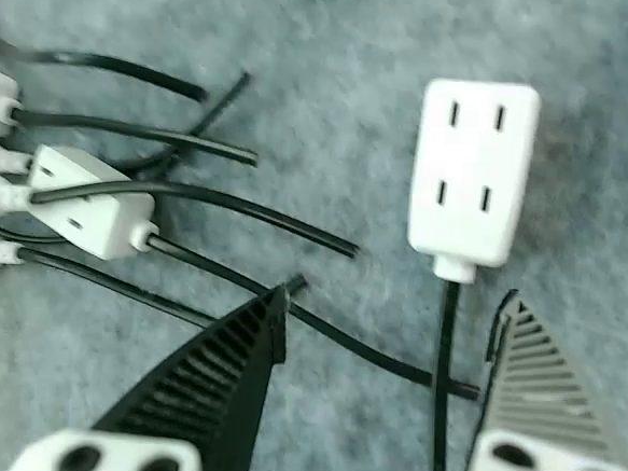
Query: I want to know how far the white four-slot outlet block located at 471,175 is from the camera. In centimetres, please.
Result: It's 13.5 centimetres away.
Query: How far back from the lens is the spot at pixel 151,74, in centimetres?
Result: Depth: 18.4 centimetres.
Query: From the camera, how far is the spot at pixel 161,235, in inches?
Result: I'd estimate 7.9 inches.
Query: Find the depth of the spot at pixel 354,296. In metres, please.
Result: Looks like 0.171 metres.
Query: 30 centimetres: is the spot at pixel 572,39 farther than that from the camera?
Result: No
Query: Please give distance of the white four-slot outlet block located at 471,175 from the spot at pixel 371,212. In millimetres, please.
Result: I'd say 41 millimetres.
